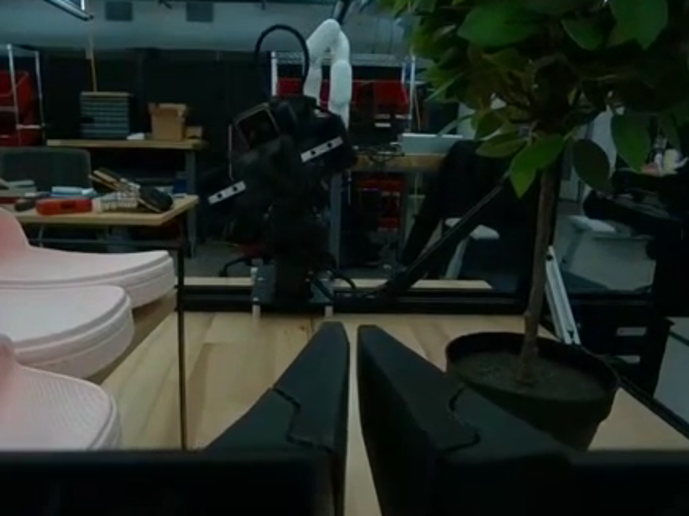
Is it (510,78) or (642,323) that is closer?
(510,78)

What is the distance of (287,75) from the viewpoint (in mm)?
4621

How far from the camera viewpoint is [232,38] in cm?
465.0

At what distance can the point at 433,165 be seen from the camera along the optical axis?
246.1 centimetres

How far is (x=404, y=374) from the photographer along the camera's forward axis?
81 millimetres

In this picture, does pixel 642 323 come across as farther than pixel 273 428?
Yes

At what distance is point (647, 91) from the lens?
0.272m

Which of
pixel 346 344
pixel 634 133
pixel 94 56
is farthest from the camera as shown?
pixel 94 56

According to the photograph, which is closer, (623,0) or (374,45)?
(623,0)

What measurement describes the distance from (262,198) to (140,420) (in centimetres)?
27.1

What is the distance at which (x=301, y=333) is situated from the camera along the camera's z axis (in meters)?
0.700

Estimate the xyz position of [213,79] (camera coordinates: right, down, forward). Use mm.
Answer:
(-1194, -1613, 4572)

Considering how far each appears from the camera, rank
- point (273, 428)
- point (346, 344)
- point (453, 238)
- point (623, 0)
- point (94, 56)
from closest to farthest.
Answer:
point (273, 428) < point (346, 344) < point (623, 0) < point (453, 238) < point (94, 56)

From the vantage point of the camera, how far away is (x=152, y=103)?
4.467m

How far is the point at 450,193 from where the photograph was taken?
2.328 meters

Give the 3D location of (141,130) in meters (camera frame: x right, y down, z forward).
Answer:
(-1.818, -1.142, 4.467)

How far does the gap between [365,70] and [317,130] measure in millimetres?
4254

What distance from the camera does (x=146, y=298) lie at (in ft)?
1.019

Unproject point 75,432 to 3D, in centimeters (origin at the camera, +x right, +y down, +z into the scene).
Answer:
(-8.8, 5.7, 15.9)

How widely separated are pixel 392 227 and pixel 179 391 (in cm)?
300.1

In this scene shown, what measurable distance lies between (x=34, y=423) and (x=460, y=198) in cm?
224.4

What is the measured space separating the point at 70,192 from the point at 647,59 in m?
2.551

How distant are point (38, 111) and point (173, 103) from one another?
1.159 meters
